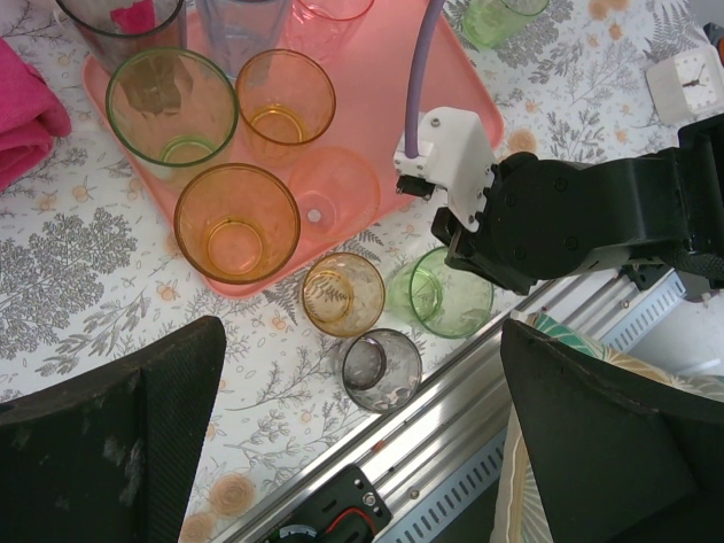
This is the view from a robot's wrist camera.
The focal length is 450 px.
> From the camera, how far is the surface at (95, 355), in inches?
Maybe 15.5 inches.
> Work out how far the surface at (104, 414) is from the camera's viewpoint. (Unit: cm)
It's about 8.0 centimeters away.
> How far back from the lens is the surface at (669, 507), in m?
Approximately 0.069 meters.
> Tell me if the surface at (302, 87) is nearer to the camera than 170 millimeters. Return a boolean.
false
